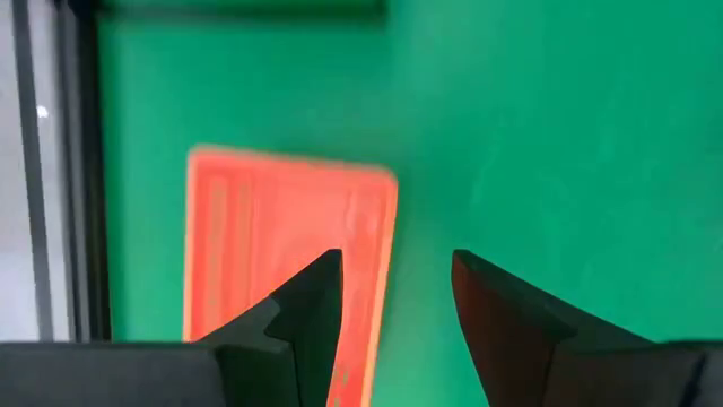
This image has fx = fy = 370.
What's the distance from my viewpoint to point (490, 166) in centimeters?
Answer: about 23.0 cm
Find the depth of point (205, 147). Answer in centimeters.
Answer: about 26.6 cm
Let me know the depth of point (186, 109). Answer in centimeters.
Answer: about 26.4 cm
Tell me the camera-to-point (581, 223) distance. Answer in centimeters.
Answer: about 22.5 cm
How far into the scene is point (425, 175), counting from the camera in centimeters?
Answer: about 23.9 cm
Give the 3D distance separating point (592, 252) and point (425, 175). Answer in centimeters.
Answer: about 11.5 cm
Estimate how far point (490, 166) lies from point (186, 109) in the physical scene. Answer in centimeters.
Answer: about 21.6 cm
